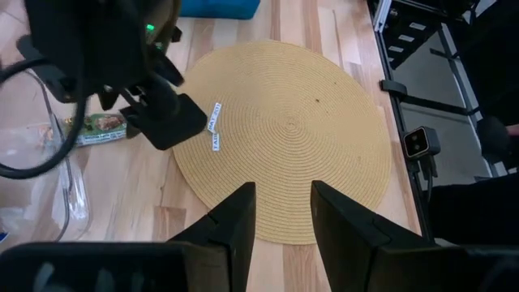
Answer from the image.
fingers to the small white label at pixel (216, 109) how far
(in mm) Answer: 325
